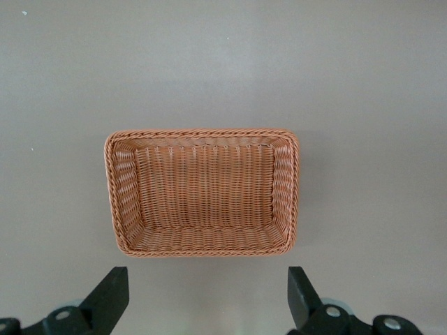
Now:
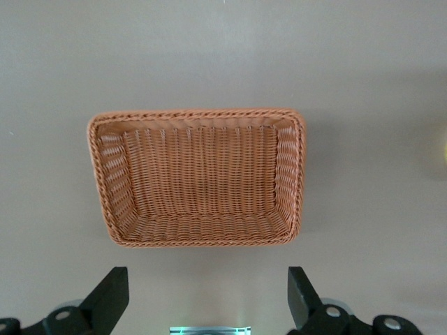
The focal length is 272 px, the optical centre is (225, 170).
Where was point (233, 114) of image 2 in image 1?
[235, 133]
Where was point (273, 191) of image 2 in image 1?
[270, 205]
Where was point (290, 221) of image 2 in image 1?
[287, 232]
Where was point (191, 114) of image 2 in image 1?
[197, 132]
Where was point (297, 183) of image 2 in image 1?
[293, 196]
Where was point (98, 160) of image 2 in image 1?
[112, 173]
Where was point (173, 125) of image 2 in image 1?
[181, 143]
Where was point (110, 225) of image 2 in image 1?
[119, 235]
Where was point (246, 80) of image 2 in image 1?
[246, 105]
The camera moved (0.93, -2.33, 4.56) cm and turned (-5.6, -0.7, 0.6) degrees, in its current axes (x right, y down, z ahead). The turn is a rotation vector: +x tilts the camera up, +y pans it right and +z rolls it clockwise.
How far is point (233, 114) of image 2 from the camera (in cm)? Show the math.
In image 1: (235, 133)
Lens distortion: small
Without the rotation = (235, 133) rotated by (5.6, 0.7, -0.6) degrees = (238, 105)
Disparity in y = 105 - 114 = -9 px, too small to triangulate
Depth ~ 41.5 cm
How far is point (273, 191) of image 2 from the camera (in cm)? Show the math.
In image 1: (270, 205)
Lens distortion: small
Without the rotation = (270, 205) rotated by (5.6, 0.7, -0.6) degrees = (273, 178)
Disparity in y = 178 - 191 = -13 px
Pixels from centre = 178 - 170 = 8 px
Depth = (focal length * move down - pixels from centre * move ahead) / disparity = (272 * (-2.33) - 8 * 4.56) / (-13) = (-633.76 - 36.48) / (-13) = -670.24 / (-13) = 51.6 cm
